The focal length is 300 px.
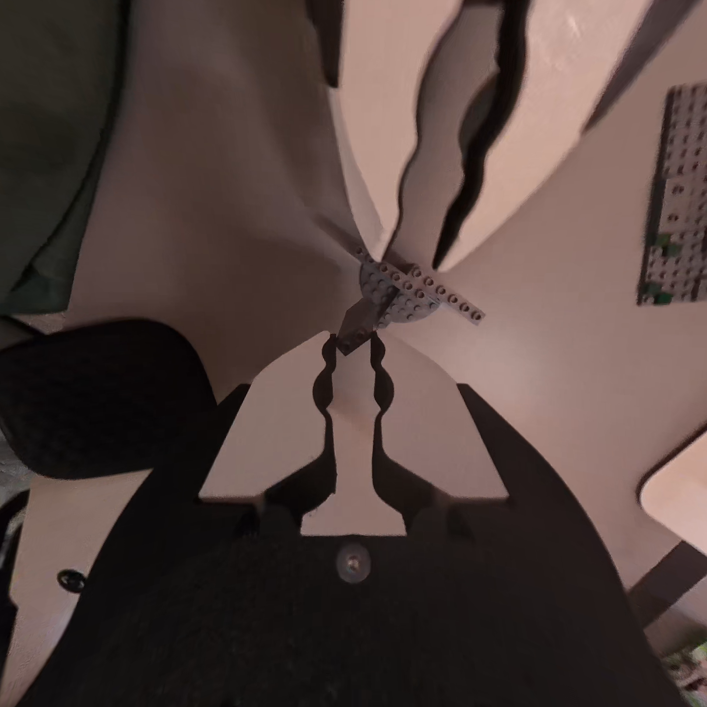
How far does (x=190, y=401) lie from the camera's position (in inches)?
9.25

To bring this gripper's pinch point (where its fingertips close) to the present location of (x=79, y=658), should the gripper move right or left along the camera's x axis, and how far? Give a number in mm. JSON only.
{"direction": "left", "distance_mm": 39}

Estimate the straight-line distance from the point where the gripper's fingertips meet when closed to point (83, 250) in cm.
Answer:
22.7

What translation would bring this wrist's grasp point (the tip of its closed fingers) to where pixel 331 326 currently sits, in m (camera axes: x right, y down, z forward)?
(-0.017, -0.013, 0.086)

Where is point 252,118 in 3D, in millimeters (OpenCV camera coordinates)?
(-66, -153, 193)

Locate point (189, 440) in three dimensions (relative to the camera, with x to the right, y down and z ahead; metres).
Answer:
(-0.042, 0.022, 0.075)

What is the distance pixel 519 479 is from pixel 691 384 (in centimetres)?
27.5

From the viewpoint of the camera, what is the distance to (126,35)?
0.601 feet

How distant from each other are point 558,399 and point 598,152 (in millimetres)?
172

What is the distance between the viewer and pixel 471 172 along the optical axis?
99 millimetres

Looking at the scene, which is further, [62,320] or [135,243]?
[62,320]

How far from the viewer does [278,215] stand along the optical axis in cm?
20.9

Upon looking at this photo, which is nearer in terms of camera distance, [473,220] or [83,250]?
[473,220]

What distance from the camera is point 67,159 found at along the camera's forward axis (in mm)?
188

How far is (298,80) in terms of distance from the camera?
0.609 ft

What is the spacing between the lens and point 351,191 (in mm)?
101

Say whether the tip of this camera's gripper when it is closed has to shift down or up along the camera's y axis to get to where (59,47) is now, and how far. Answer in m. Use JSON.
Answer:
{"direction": "up", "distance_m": 0.156}

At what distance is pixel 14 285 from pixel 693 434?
546 millimetres

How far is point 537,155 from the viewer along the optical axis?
0.285ft

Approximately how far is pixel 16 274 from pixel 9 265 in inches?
0.41

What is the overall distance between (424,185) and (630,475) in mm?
292

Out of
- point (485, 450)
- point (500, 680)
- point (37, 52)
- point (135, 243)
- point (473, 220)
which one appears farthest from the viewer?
point (135, 243)

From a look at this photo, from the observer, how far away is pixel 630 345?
22.2cm

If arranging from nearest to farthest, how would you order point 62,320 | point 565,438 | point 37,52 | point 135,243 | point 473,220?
point 473,220 < point 37,52 < point 135,243 < point 565,438 < point 62,320

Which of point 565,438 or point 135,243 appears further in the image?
point 565,438

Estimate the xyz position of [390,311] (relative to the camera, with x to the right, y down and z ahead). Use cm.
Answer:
(2.6, -2.9, 20.5)

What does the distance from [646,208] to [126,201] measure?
0.355 metres
